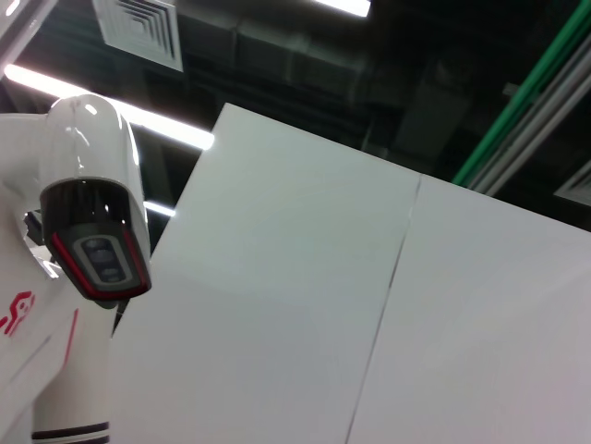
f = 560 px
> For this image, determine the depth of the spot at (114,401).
0.82 m
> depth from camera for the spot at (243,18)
2.84 m
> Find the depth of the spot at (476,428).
0.88 m
